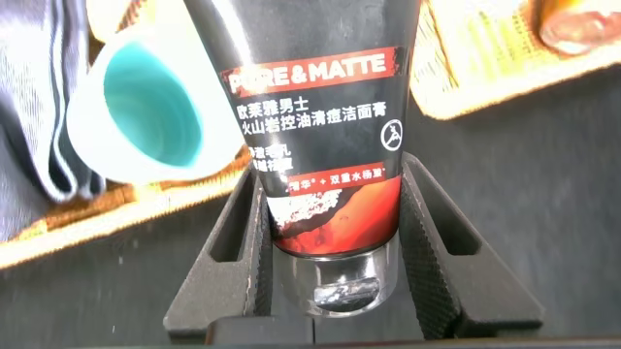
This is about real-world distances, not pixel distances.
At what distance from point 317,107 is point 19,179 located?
8.18 inches

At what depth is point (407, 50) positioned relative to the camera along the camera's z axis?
0.083 metres

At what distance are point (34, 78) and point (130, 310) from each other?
0.589ft

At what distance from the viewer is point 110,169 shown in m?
0.202

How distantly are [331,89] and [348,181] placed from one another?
1.06 inches

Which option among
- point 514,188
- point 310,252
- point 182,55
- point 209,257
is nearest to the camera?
point 209,257

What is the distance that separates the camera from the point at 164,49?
0.164 metres

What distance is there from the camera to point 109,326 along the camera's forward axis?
243 mm

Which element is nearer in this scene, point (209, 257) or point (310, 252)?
point (209, 257)

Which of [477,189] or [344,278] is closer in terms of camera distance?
[344,278]

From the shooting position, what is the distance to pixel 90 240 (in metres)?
0.246

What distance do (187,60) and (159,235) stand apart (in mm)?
148

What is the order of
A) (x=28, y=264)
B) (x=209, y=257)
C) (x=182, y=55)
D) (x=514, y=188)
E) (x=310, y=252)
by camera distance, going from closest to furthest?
(x=209, y=257)
(x=310, y=252)
(x=182, y=55)
(x=28, y=264)
(x=514, y=188)

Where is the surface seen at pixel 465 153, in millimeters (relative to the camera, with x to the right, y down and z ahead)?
(145, -18, 281)

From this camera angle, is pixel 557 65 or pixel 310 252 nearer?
pixel 310 252

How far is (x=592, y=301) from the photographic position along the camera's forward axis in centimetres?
28.4

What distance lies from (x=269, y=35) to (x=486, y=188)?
27.3 centimetres

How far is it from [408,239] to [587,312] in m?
0.309

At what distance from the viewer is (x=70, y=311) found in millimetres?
241

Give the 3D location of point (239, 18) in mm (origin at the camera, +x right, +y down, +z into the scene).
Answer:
(-16, -37, 74)

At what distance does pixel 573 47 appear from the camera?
27.6 centimetres

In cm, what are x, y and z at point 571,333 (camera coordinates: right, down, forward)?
(24.0, 14.4, 27.9)

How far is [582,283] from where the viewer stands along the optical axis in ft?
0.931
